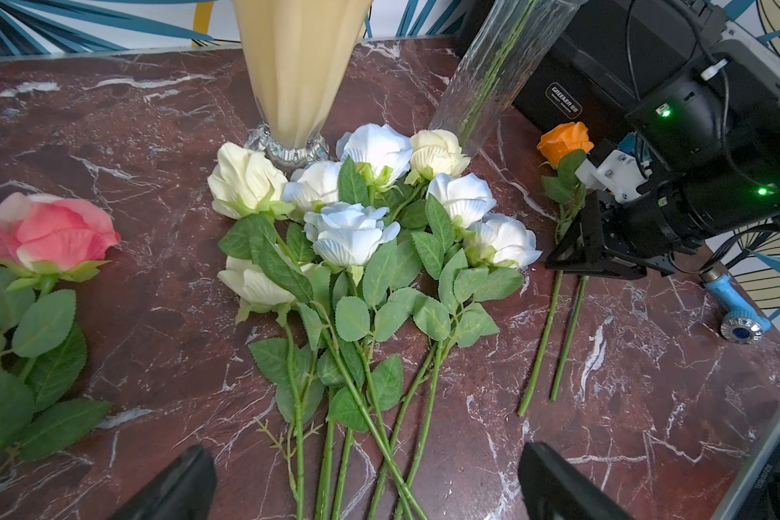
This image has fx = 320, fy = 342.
1. How far forward until the jaws are level with the pink flower at pixel x=45, y=227?
163 mm.
2. How far do the fingertips need to slide left or right to match up with the pink flower at pixel x=45, y=227?
235 mm left.
3. how far is the pink flower at pixel x=45, y=227 off the gripper line vertically in the hand cam
9 mm up.
